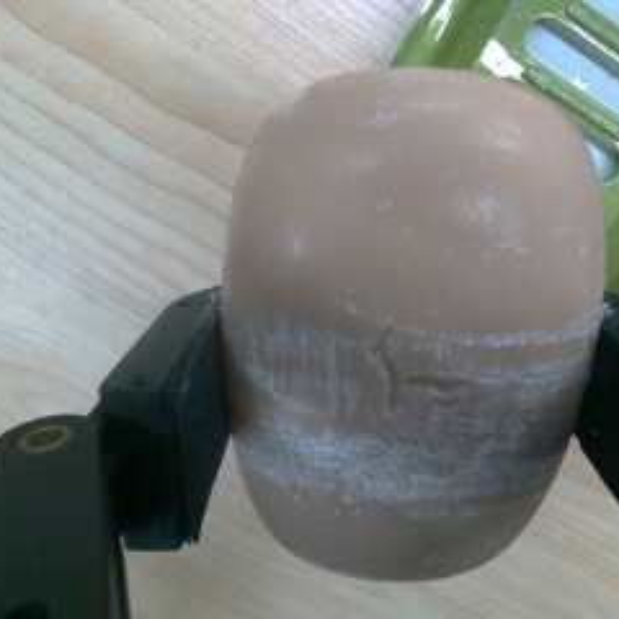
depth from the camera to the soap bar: 6.9 cm
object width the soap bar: 5.4 cm
